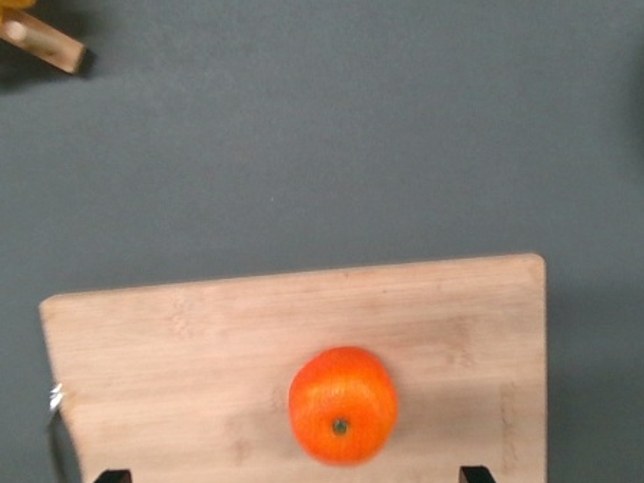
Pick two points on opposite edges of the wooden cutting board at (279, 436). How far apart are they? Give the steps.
Actual size ≈ 32.5 cm
Edges: (78, 453), (545, 414)
Apparent size = √((545 - 78)² + (453 - 414)²) = 469 px
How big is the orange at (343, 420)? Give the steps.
Actual size ≈ 7.2 cm
Edges: (343, 347), (343, 463)
Apparent size = 463 - 347 = 116 px
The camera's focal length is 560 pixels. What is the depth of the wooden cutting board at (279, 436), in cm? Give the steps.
Depth = focal length · actual size / apparent size = 560 · 32.5 / 469 = 38.8 cm
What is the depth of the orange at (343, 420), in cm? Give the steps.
Depth = focal length · actual size / apparent size = 560 · 7.2 / 116 = 34.8 cm
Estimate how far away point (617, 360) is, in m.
0.38
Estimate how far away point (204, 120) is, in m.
0.35
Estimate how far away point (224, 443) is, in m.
0.39
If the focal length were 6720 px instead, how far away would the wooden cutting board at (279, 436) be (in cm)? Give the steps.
Depth = focal length · actual size / apparent size = 6720 · 32.5 / 469 = 465.7 cm
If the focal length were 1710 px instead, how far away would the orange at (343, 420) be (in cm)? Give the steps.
Depth = focal length · actual size / apparent size = 1710 · 7.2 / 116 = 106.1 cm
